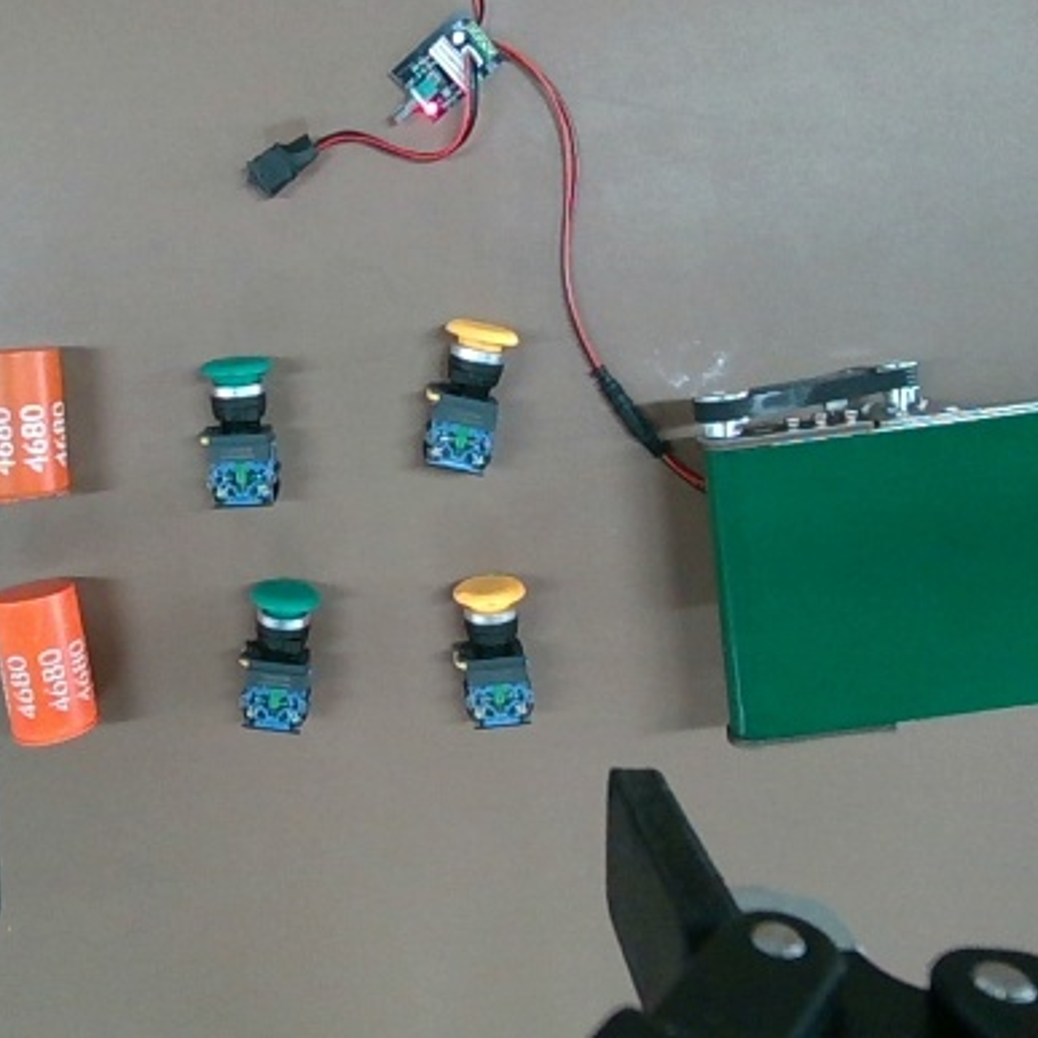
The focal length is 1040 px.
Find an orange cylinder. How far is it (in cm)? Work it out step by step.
Location: (17, 382)
Edge pixels: (16, 348), (25, 498)
Size in pixels = √((25 - 16)² + (498 - 348)²) = 150 px
Actual size ≈ 7.8 cm
Distance = focal length × actual size / size in pixels = 1040 × 7.8 / 150 = 54.1 cm
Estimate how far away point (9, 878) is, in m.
0.610
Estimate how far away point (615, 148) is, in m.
0.557
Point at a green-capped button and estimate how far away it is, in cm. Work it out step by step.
Location: (285, 596)
Edge pixels: (253, 599), (320, 599)
Size in pixels = 320 - 253 = 67 px
Actual size ≈ 3.6 cm
Distance = focal length × actual size / size in pixels = 1040 × 3.6 / 67 = 55.9 cm
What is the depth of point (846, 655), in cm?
51.3
